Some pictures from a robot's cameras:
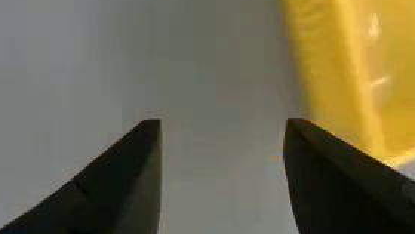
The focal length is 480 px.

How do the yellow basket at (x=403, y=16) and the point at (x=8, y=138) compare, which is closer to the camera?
the point at (x=8, y=138)
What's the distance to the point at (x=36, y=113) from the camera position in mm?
241 mm
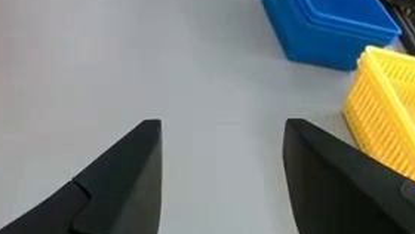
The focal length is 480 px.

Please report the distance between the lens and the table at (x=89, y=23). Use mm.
442 mm
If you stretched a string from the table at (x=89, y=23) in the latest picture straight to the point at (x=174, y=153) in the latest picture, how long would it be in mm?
159 mm
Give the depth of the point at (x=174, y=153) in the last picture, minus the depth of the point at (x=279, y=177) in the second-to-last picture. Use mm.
80 mm
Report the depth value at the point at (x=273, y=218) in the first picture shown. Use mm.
291 mm
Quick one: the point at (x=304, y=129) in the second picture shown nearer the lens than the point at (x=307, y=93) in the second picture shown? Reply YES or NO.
YES
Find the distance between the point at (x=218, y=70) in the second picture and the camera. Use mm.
465 mm
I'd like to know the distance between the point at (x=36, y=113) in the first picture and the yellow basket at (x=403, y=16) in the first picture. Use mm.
228 mm
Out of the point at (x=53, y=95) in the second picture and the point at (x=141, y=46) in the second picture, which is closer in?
the point at (x=53, y=95) in the second picture
